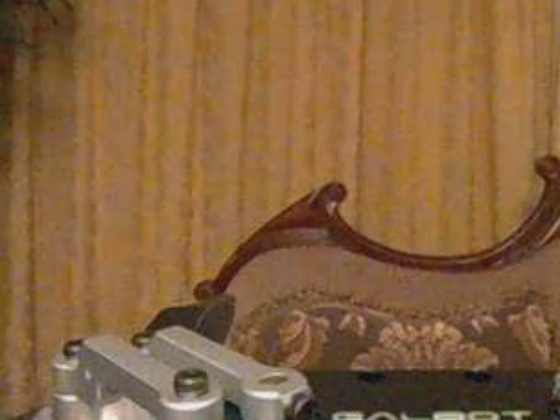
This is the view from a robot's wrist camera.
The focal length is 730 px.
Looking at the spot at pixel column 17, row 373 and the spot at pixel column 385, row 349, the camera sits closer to the spot at pixel column 385, row 349.
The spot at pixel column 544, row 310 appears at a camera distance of 1.64 metres.
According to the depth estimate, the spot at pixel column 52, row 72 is 2.41 metres from the camera.
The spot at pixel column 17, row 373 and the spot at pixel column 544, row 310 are 1.74 metres apart.
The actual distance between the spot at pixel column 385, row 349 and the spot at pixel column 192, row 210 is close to 1.05 metres.
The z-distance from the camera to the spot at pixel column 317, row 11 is 2.31 metres.
